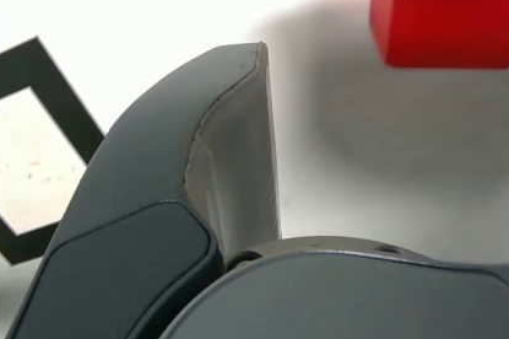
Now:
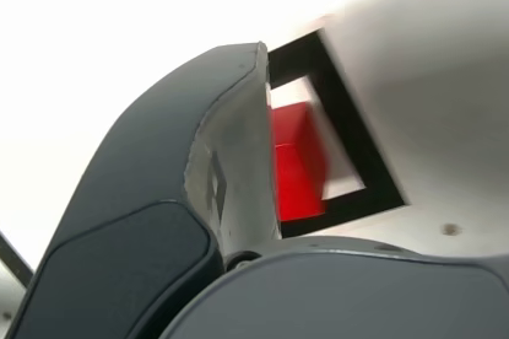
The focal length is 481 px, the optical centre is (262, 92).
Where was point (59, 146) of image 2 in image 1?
out of view
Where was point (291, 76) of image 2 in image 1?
[16, 86]
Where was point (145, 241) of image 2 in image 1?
on the gripper
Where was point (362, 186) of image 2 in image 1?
hidden
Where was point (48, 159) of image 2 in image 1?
out of view
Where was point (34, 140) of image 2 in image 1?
out of view
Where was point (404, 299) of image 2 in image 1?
on the gripper
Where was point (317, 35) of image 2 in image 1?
[36, 42]
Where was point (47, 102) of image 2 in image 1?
out of view
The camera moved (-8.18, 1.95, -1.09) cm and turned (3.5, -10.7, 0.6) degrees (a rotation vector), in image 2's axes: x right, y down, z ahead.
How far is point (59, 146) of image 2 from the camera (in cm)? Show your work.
Same point in image 1: out of view, so can't triangulate
Estimated depth: about 29.0 cm
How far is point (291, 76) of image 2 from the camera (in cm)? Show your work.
Same point in image 1: (16, 86)
Lens distortion: small
Without the rotation = (16, 86) rotated by (-3.5, 10.7, -0.6) degrees = (120, 117)
Parallax in x = 120 - 291 = -171 px
Pixels from centre = 120 - 262 = -142 px
Depth = (focal length * move right - pixels from centre * move ahead) / parallax = (481 * (-8.18) - (-142) * (-1.09)) / (-171) = (-3934.58 - 154.78) / (-171) = -4089.36 / (-171) = 23.9 cm
